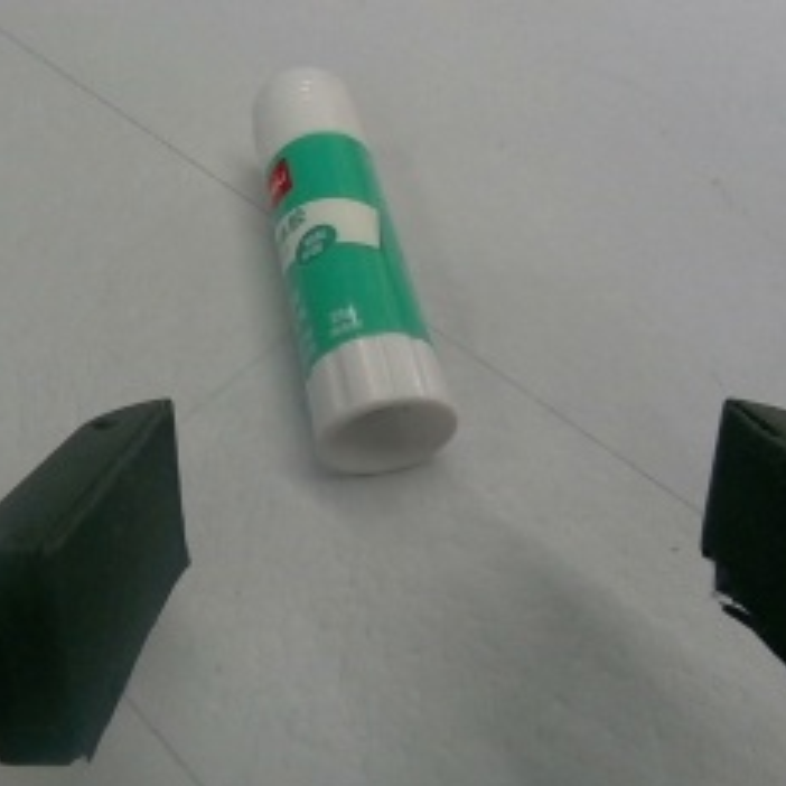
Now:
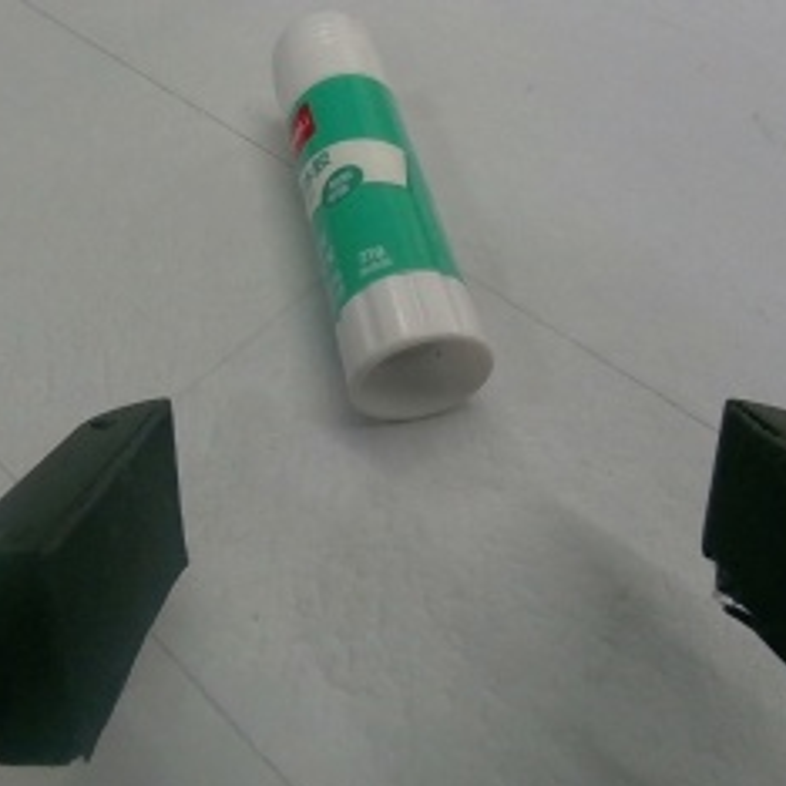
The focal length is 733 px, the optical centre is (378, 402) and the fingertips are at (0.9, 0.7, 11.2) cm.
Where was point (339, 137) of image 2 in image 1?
[315, 195]
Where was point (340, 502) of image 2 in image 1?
[305, 554]
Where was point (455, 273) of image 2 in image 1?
[423, 335]
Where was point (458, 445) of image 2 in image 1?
[422, 500]
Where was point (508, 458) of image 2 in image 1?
[470, 514]
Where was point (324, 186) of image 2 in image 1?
[298, 243]
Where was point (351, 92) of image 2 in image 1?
[327, 150]
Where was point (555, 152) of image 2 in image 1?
[525, 210]
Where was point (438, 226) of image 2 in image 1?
[408, 287]
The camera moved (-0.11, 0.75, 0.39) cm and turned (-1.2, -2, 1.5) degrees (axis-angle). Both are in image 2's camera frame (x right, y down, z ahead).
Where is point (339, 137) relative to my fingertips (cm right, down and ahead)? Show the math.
Same point in image 1: (315, 195)
Lens distortion: small
Corrected for the turn = (315, 195) rotated by (1.2, 2, -1.5) degrees = (335, 180)
Shift in y = 180 − 137 = 43 px
Pixels from centre = 180 − 402 = -222 px
Depth = (focal length × move down − pixels from centre × move ahead) / shift = (733 × 0.75 − (-222) × 0.39) / 43 = (549.75 − (-86.58)) / 43 = 636.33 / 43 = 14.8 cm
Right of the camera = (x − centre x) × depth / focal length = (339 − 378) × 14.8 / 733 = -0.8 cm
Down from the camera = (y − centre y) × depth / focal length = (137 − 402) × 14.8 / 733 = -5.4 cm
From the fingertips = (right, down, depth) − fingertips = (-0.8, -5.4, 14.8) − (0.9, 0.7, 11.2) = (-1.7, -6.1, 3.6) cm
Between the fingers? no
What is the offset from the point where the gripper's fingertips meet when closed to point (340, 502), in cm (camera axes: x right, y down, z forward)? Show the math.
Same point in image 1: (305, 554)
Lens distortion: small
Corrected for the turn = (305, 554) rotated by (1.2, 2, -1.5) degrees = (335, 539)
Shift in y = 539 − 502 = 37 px
Pixels from centre = 539 − 402 = 137 px
Depth = (focal length × move down − pixels from centre × move ahead) / shift = (733 × 0.75 − 137 × 0.39) / 37 = (549.75 − 53.43) / 37 = 496.32 / 37 = 13.4 cm
Right of the camera = (x − centre x) × depth / focal length = (340 − 378) × 13.4 / 733 = -0.7 cm
Down from the camera = (y − centre y) × depth / focal length = (502 − 402) × 13.4 / 733 = 1.8 cm
From the fingertips = (right, down, depth) − fingertips = (-0.7, 1.8, 13.4) − (0.9, 0.7, 11.2) = (-1.6, 1.1, 2.2) cm
Between the fingers? no
